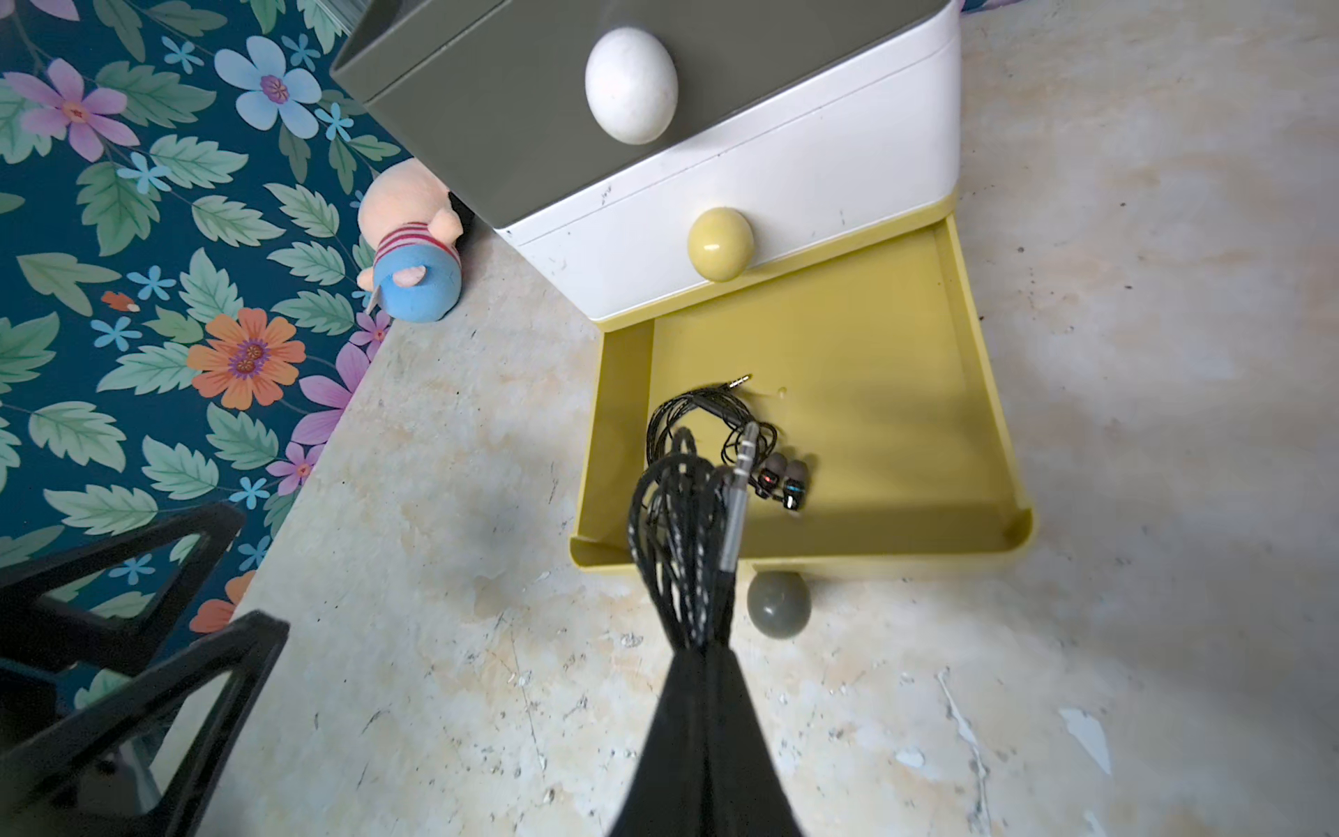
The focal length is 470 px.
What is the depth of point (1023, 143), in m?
0.278
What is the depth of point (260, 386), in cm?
54.4
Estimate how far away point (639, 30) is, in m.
0.139
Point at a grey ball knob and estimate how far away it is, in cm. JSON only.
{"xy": [778, 591], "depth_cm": 19.9}
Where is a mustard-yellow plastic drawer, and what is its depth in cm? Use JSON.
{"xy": [858, 344], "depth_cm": 26.8}
